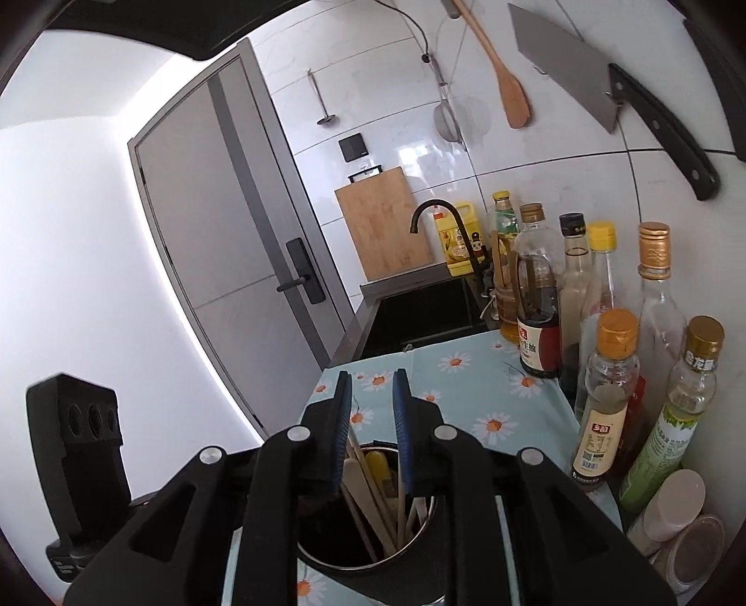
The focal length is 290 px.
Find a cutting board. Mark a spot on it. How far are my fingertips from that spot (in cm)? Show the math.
Where the fingertips would meet: pixel (372, 387), depth ≈ 12.9 cm
Cutting board: pixel (376, 205), depth ≈ 95.7 cm
Ahead = object depth - fingertip depth = 95.7 - 12.9 = 82.8 cm
Right of the fingertips ≈ 2.1 cm
Down from the fingertips ≈ -39.8 cm
Distance = sqrt(ahead^2 + right^2 + down^2) = sqrt(82.8^2 + 2.1^2 + (-39.8)^2) = 91.9 cm
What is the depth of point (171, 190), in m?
1.074
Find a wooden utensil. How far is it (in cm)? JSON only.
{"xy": [511, 91], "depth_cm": 30.5}
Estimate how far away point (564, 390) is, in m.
0.325
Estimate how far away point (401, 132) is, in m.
0.851
